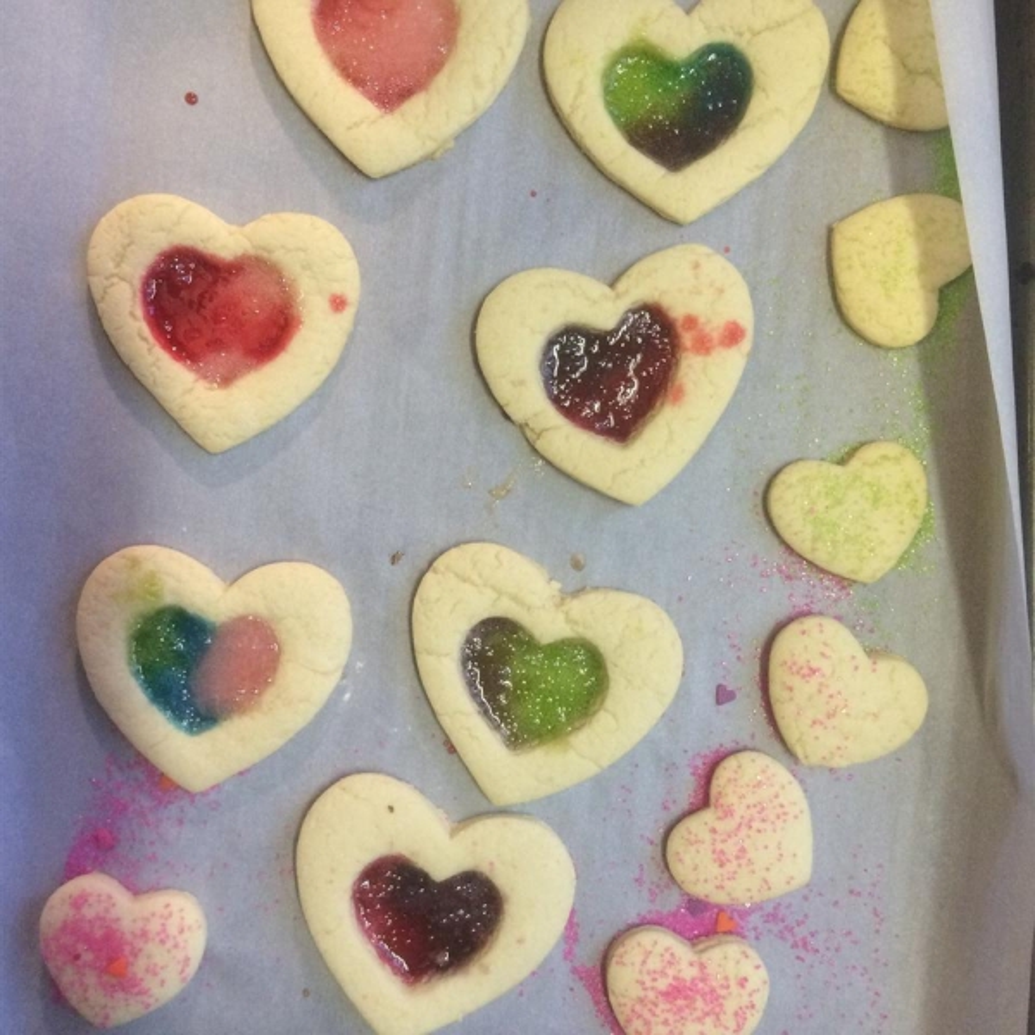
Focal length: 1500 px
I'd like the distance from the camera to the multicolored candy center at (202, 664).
The depth is 415 millimeters.

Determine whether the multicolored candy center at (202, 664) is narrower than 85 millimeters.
Yes

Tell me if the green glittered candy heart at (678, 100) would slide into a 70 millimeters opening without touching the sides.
Yes

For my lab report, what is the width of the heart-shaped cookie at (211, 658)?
My estimate is 72 millimeters.

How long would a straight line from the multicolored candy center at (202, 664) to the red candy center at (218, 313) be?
It's about 97 millimeters.

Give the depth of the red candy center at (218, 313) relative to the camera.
Somewhere near 416 millimeters.

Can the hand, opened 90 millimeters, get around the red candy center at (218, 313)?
Yes

